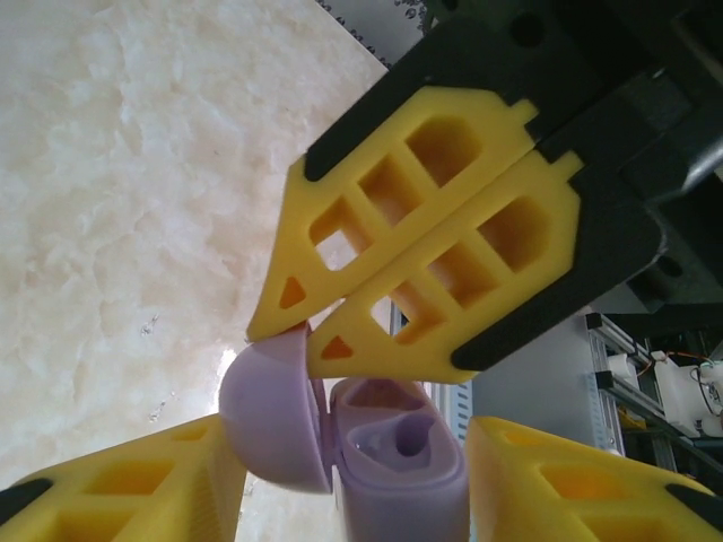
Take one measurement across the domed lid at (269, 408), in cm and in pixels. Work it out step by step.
Physical span ≈ 2.6 cm
Edges: (259, 342), (283, 487)
Span in pixels = √((283 − 259)² + (487 − 342)²) = 147 px
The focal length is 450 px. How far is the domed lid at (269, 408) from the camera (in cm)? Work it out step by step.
Distance from the camera = focal length × physical span ÷ span in pixels = 450 × 2.6 ÷ 147 = 8.0 cm
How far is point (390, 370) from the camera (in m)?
0.082
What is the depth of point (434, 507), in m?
0.070
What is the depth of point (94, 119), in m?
0.292
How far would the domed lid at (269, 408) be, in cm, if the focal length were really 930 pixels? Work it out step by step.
Distance from the camera = focal length × physical span ÷ span in pixels = 930 × 2.6 ÷ 147 = 16.4 cm
